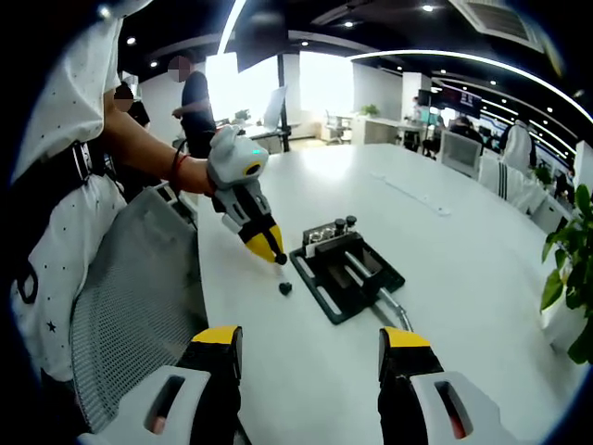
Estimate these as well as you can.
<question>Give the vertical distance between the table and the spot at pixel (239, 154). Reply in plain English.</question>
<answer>It's 18.5 cm up.</answer>
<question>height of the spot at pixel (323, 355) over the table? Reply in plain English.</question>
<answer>Its height is 0.0 cm.</answer>
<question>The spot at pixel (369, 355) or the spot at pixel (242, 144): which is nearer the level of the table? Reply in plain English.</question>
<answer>The spot at pixel (369, 355) is lower.</answer>
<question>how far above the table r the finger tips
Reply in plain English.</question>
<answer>I'd estimate 11.5 cm.</answer>
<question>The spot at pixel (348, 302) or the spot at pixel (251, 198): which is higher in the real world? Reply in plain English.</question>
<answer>The spot at pixel (251, 198) is higher.</answer>
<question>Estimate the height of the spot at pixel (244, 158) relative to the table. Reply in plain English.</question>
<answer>Its height is 17.8 cm.</answer>
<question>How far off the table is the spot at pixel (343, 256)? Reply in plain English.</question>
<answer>Its height is 3.3 cm.</answer>
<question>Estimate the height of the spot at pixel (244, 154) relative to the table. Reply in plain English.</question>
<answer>Its height is 18.4 cm.</answer>
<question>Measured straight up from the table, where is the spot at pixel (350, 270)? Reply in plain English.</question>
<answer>It's 2.8 cm up.</answer>
